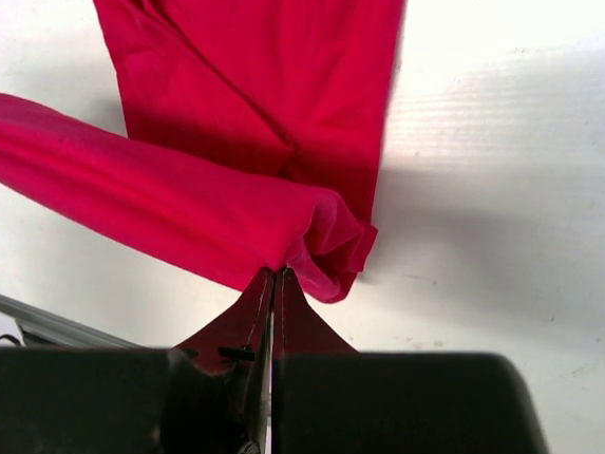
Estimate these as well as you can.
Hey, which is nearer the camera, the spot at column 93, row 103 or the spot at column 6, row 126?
The spot at column 6, row 126
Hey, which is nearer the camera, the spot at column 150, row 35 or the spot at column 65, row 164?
The spot at column 65, row 164
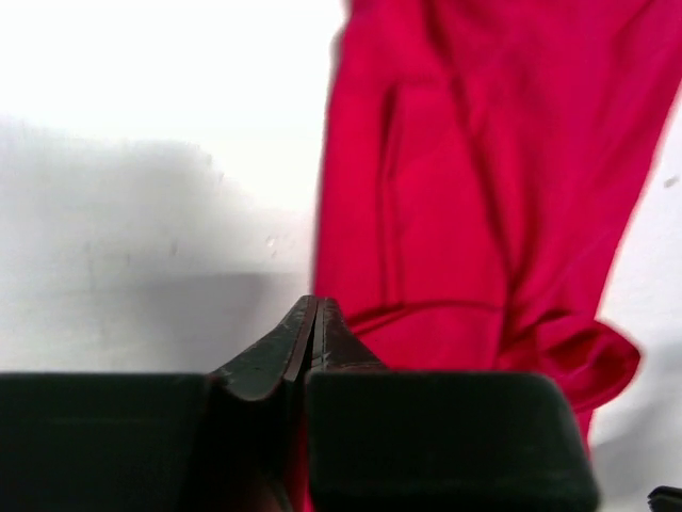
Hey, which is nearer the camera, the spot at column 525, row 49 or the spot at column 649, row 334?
The spot at column 525, row 49
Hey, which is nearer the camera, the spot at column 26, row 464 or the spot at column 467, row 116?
The spot at column 26, row 464
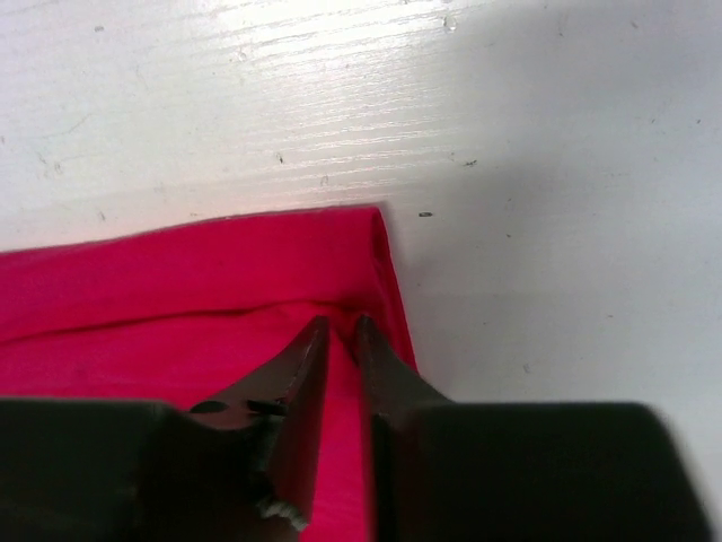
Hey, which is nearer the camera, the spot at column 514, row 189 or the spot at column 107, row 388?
The spot at column 514, row 189
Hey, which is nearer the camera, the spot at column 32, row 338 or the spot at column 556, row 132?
The spot at column 556, row 132
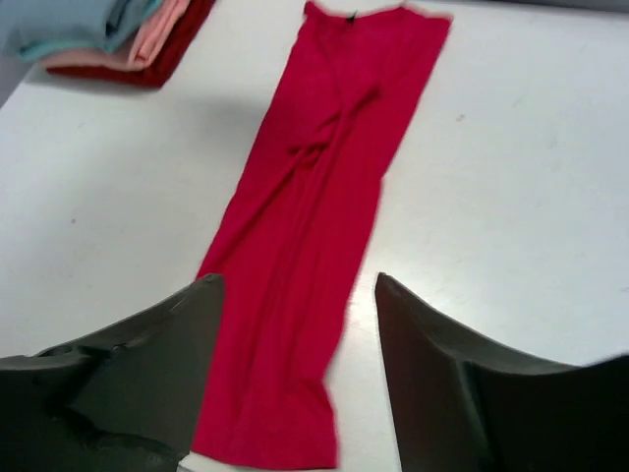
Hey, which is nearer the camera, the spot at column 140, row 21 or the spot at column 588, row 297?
The spot at column 588, row 297
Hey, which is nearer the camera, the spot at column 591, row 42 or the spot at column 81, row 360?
The spot at column 81, row 360
